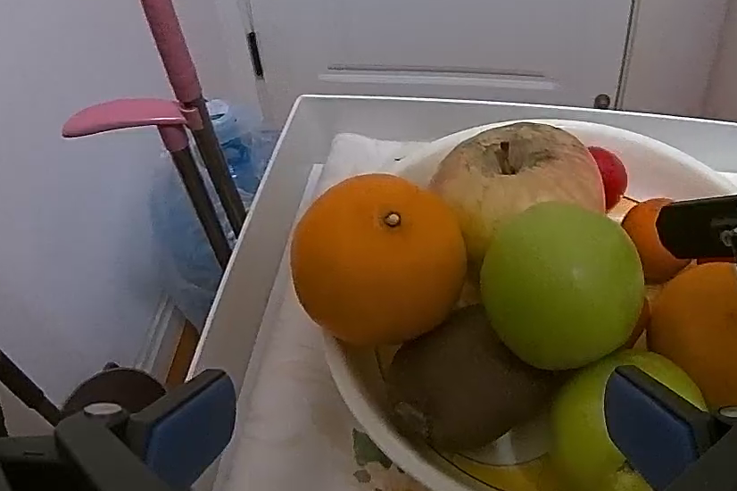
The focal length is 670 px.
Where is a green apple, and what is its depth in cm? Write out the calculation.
Position in the image: (560, 278)
Edge pixels: (524, 209), (598, 357)
Size in pixels = sqrt((598 - 524)**2 + (357 - 209)**2) = 165 px
Actual size ~ 5.2 cm
Distance from the camera = focal length * actual size / size in pixels = 670 * 5.2 / 165 = 21.1 cm
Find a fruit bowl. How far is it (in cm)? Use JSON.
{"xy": [506, 480], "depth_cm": 22.6}
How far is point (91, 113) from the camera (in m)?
0.467
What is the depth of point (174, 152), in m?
0.503
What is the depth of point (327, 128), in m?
0.343
